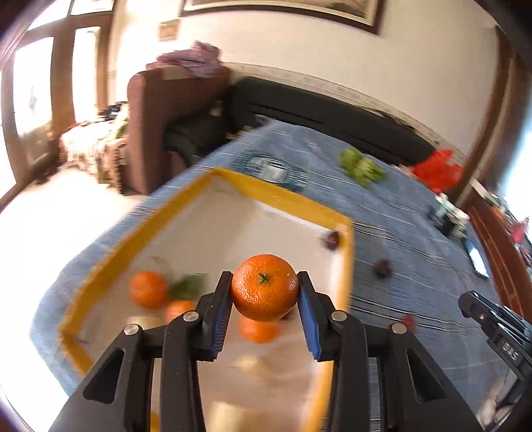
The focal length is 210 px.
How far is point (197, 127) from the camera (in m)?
1.147
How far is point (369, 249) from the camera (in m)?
0.299
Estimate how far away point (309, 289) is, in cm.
9.5
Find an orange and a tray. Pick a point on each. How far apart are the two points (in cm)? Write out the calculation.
Orange: pixel (264, 286), depth ≈ 9.7 cm
Tray: pixel (286, 196), depth ≈ 29.7 cm
Difference in the image plane ≈ 7.7 cm
Depth difference = 29.7 - 9.7 = 20.0 cm
Total distance = √(difference in the image plane² + depth difference²) = √(7.7² + 20.0²) = 21.4 cm
